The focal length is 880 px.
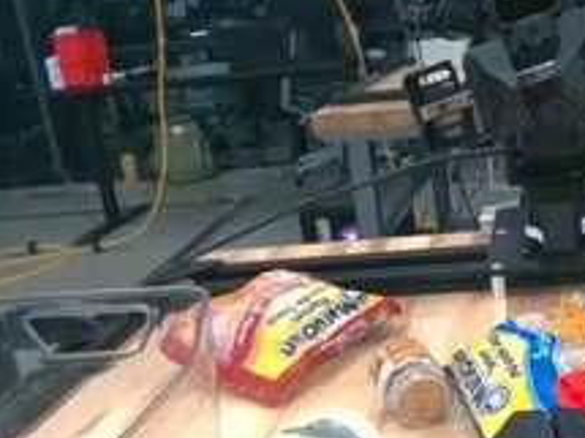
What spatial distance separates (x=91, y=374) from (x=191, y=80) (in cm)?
420.6

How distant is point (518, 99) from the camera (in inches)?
21.36

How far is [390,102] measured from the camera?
2.06m

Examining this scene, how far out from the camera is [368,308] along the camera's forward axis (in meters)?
0.65

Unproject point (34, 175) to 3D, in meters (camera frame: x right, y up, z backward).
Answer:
(-1.394, 0.226, -5.349)

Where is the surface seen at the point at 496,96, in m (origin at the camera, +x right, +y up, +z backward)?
(0.130, 0.078, -0.553)

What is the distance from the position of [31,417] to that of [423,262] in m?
0.35

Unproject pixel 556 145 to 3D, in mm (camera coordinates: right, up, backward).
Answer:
(212, 60, -692)

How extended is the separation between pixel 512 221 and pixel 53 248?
3927 mm

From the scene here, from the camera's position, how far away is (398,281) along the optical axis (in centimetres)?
77.0

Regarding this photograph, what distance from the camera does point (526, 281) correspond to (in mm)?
726

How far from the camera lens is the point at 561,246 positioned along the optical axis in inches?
28.22

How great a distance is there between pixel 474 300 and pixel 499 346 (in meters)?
0.21

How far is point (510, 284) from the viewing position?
733 millimetres

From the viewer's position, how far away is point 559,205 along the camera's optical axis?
2.321ft

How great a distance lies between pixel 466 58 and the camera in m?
0.56
